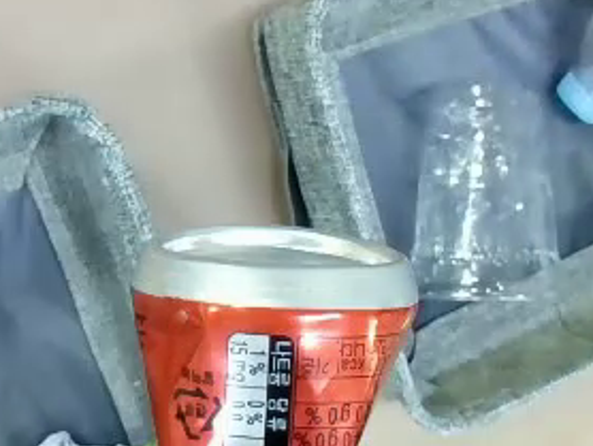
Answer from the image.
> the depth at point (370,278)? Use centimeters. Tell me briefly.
The range from the camera to point (370,278) is 11.3 centimeters.
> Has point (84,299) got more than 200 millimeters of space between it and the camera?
yes
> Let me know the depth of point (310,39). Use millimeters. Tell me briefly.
The estimated depth of point (310,39) from the camera is 348 millimeters.
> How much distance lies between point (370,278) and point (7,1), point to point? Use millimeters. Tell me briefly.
Measured in 3D, the distance from point (370,278) to point (7,1) is 309 millimeters.
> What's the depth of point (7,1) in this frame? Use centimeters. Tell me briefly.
Point (7,1) has a depth from the camera of 35.5 centimeters.
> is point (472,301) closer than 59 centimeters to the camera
yes
